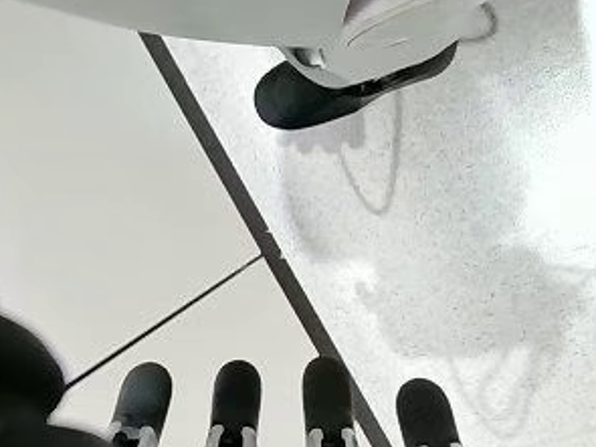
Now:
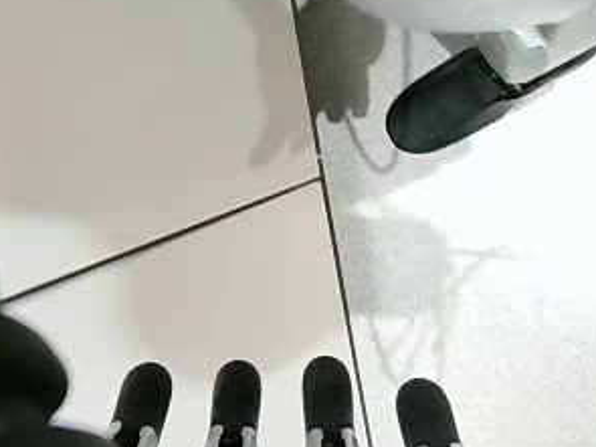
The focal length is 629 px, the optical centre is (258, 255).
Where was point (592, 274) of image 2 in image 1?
[553, 255]
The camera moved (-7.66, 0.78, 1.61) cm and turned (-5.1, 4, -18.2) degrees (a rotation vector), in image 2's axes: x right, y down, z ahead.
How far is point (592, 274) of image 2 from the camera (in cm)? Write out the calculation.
Same point in image 1: (553, 255)
Lens distortion: too large to triangulate
Depth by eye ≈ 54.9 cm
